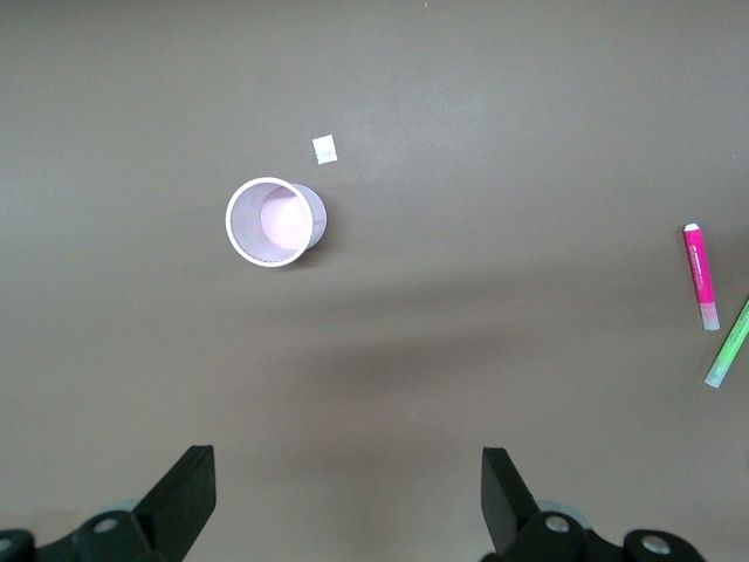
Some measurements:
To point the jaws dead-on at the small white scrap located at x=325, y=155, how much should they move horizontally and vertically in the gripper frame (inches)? Shift 2.1 inches to the left and 7.3 inches up.
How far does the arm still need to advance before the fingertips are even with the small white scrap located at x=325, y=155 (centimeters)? 39.3 centimeters in the pointing direction.
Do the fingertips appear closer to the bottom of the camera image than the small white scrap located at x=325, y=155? Yes.
